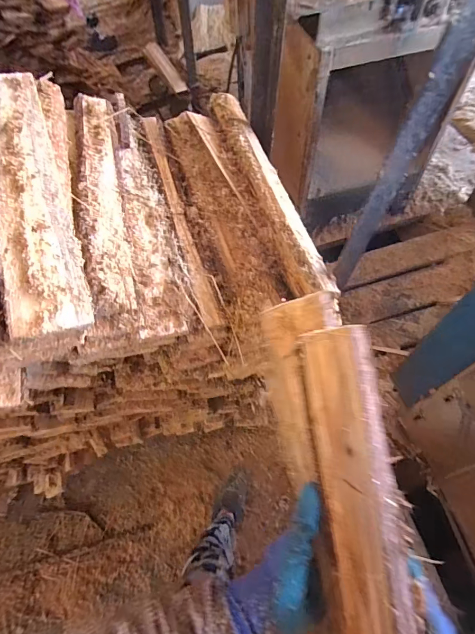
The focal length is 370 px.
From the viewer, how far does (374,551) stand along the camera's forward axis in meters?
0.324

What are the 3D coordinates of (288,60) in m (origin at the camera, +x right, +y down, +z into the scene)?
(0.152, -0.766, 1.097)

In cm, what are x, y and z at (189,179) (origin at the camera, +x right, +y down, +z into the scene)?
(-9.3, -26.4, 70.4)

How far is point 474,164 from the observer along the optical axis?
1893 millimetres

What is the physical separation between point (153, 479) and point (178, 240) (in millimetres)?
927

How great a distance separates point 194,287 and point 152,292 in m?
0.068

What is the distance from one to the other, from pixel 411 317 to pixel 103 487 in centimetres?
126.8

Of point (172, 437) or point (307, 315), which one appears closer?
point (307, 315)

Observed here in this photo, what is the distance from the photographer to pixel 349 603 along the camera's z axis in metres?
0.327

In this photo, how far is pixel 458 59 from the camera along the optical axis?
31.8 cm

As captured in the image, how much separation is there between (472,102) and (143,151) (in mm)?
1571

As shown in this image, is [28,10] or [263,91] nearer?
[263,91]

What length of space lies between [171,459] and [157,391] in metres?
0.687

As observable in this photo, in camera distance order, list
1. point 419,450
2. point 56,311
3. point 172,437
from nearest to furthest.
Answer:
point 56,311, point 419,450, point 172,437

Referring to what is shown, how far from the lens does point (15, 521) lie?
3.979 feet

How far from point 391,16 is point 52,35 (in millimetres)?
1307

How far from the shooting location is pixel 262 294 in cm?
57.9

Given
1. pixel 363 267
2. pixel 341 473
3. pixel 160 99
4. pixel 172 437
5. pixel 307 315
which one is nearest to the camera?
pixel 341 473

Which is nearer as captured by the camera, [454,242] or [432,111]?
[432,111]

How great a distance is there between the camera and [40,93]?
2.084 feet

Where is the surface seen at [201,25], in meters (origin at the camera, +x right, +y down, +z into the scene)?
(-0.224, -1.803, 2.273)

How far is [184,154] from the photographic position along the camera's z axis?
28.50 inches

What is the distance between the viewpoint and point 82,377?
1.808ft
